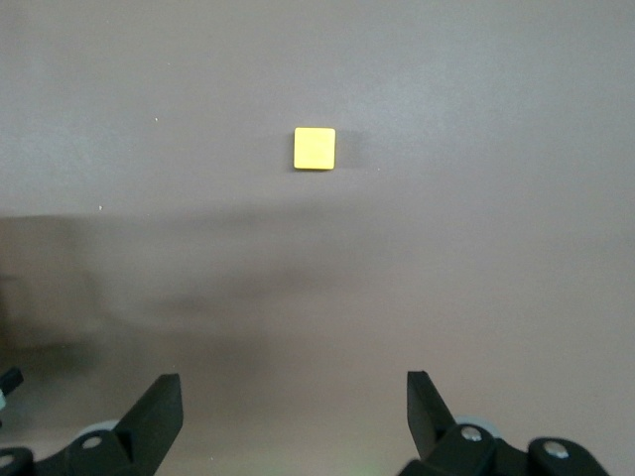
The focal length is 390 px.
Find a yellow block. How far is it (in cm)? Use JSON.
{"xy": [314, 151], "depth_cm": 48.0}
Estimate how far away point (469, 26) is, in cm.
48.3
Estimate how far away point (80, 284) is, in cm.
58.1
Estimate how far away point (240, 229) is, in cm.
55.2
